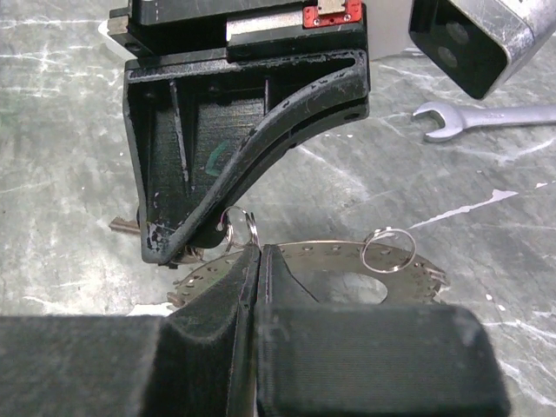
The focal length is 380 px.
[INFO] distant one of the spot at x=67, y=22, the spot at x=221, y=182: spot at x=67, y=22
[INFO] depth reading for the spot at x=519, y=155 (millimeters): 332
[INFO] the spot at x=46, y=95 depth estimate (millimeters): 382
[INFO] nearest pick (the spot at x=209, y=89, the spot at x=87, y=251): spot at x=209, y=89
[INFO] the spot at x=514, y=47 distance to camera (millimeters): 116
